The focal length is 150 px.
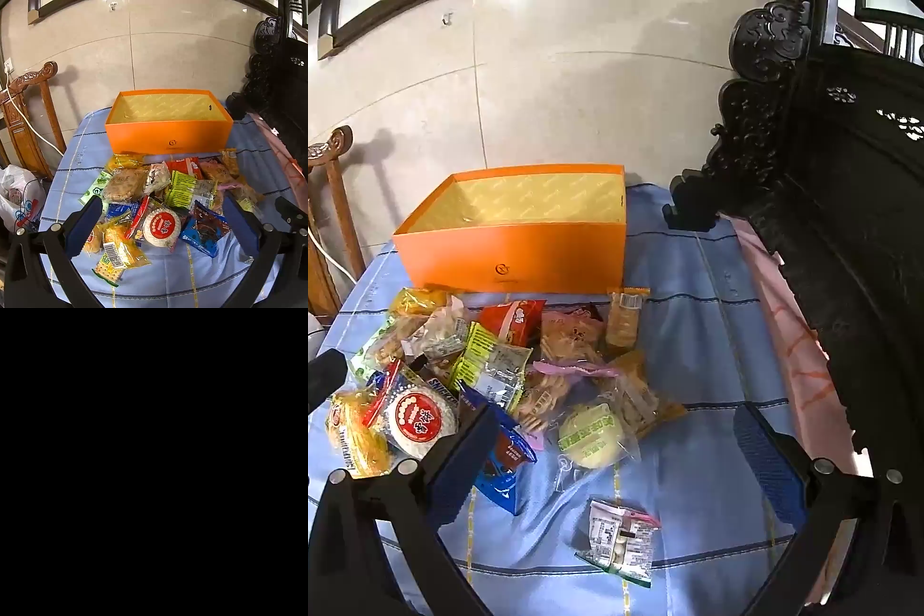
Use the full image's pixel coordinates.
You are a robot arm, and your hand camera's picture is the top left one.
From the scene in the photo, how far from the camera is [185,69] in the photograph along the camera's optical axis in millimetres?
491

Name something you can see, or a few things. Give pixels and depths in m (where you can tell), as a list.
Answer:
- rectangular orange cardboard box (169, 137): 0.374 m
- flat blue foil packet (205, 231): 0.208 m
- desk (254, 147): 0.425 m
- red circular label (163, 226): 0.231 m
- barcode (114, 252): 0.190 m
- carved brown wooden chair (29, 145)

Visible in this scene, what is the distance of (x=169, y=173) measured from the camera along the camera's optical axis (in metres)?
0.307

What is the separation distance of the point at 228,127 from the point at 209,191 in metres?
0.191

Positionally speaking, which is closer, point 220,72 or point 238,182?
point 238,182

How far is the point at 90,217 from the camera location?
0.083m

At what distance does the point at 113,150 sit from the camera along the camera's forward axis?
0.405 meters

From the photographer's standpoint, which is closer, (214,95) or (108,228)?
(108,228)

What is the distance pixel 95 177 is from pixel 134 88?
381mm

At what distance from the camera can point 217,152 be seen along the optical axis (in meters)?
0.411

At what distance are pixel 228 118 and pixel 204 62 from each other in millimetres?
281

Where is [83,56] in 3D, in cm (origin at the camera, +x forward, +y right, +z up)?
(42.9, -28.0, 38.0)

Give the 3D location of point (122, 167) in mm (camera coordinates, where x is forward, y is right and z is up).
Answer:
(348, -76, -32)

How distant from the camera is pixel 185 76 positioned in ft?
1.686

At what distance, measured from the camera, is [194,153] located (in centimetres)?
41.5

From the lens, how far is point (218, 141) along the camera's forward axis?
384 mm

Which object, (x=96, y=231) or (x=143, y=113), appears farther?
(x=143, y=113)

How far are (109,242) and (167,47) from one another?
593 mm
